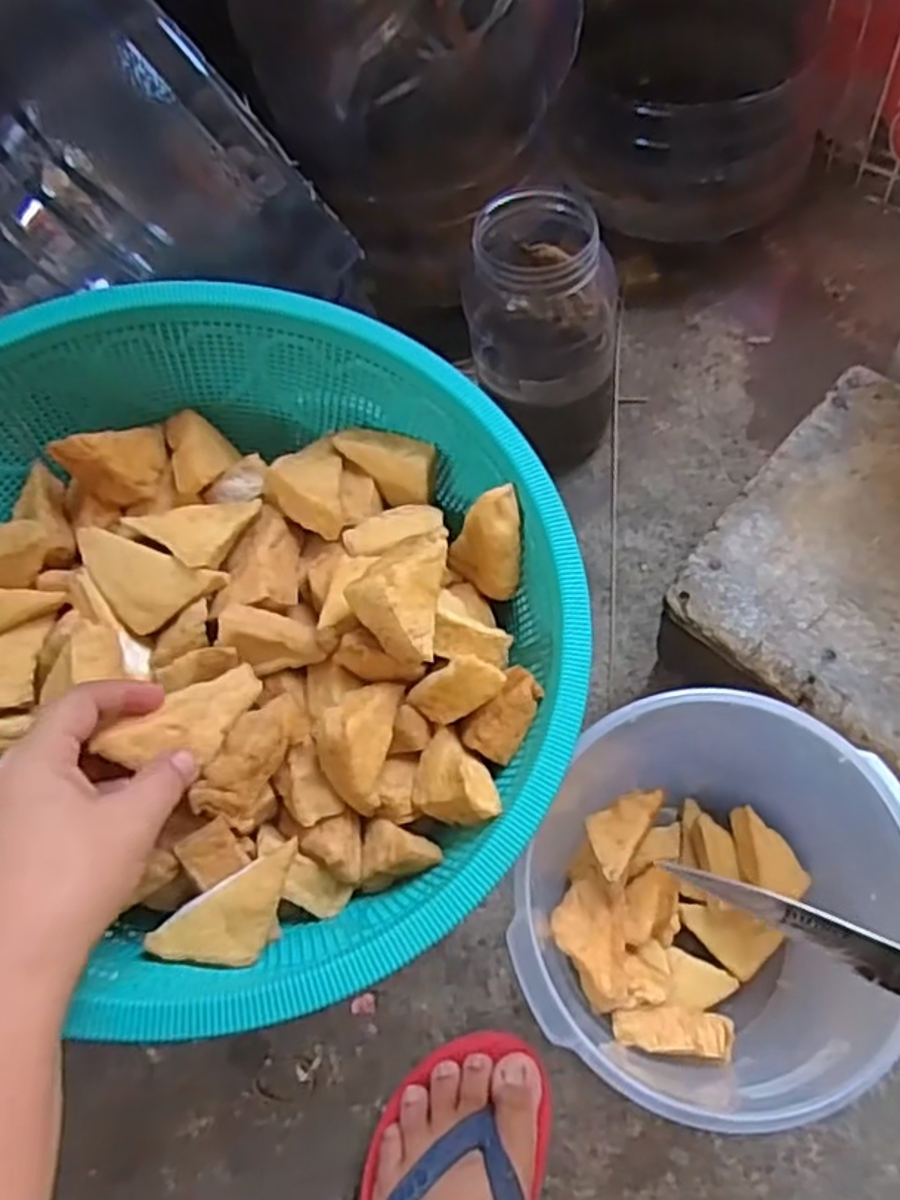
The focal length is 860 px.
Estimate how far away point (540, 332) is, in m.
0.63
